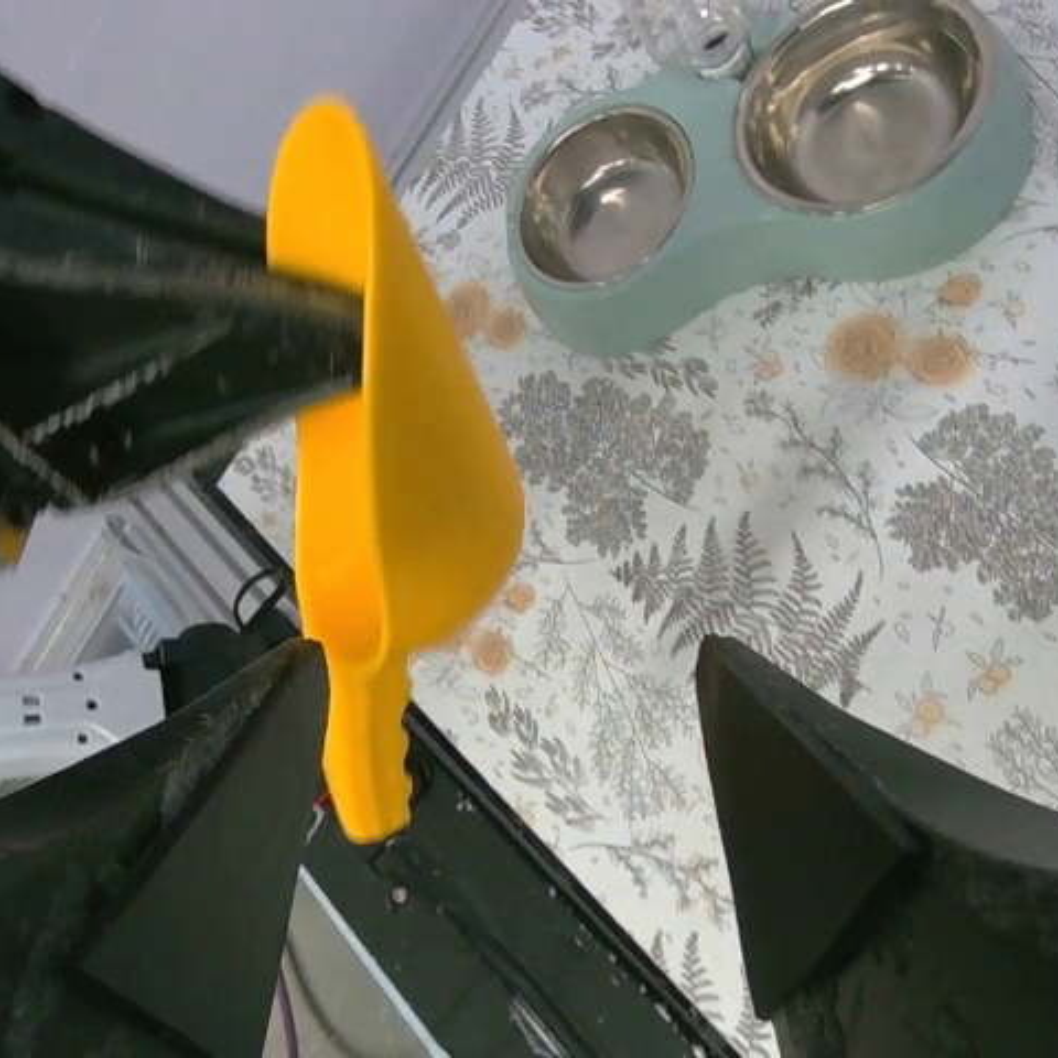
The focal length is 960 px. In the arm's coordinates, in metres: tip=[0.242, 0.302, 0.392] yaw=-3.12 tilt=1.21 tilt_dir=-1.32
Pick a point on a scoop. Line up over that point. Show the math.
Scoop: pixel (413, 501)
Spot straight below the gripper: (919, 754)
Error right in the image ≈ -0.020 m
Error up in the image ≈ 0.028 m
Image right, in the arm's axes = (cos(yaw), sin(yaw)) = (cos(-3.12), sin(-3.12)) = (-1.000, -0.022)
Image up, in the arm's axes = (-sin(yaw), cos(yaw)) = (0.022, -1.000)
Move = error right × image right + error up × image up = -0.020 × (-1.000, -0.022) + 0.028 × (0.022, -1.000) = (0.021, -0.028) m
New position = tip + move = (0.242, 0.302) + (0.021, -0.028) = (0.263, 0.274) m
Distance to move = √(0.021² + (-0.028)²) = 0.035 m
Lined up before the move (within 0.02 m)? 0.035 ≥ 0.02, so no
